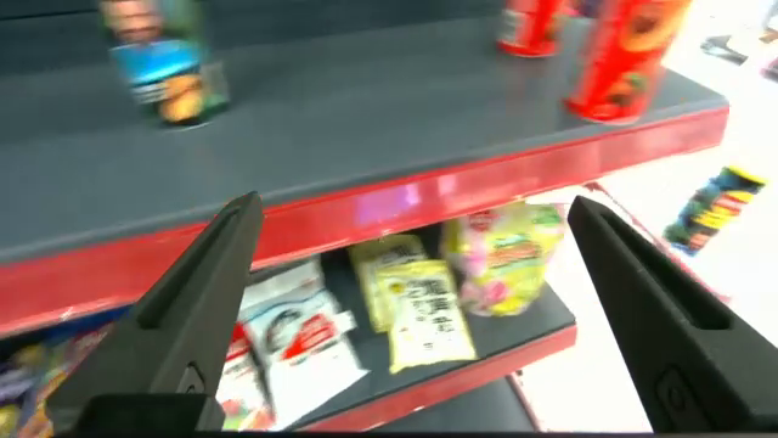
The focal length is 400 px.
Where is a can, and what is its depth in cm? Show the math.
Pixel: (638, 23)
Endpoints: (589, 40), (663, 69)
Apparent size = √((663 - 589)² + (69 - 40)²) = 79 px
Real size ≈ 6.2 cm
Distance = focal length · real size / apparent size = 400 · 6.2 / 79 = 31.4 cm
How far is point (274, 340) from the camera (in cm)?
60.3
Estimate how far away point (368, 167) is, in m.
0.293
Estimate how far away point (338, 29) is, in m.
0.499
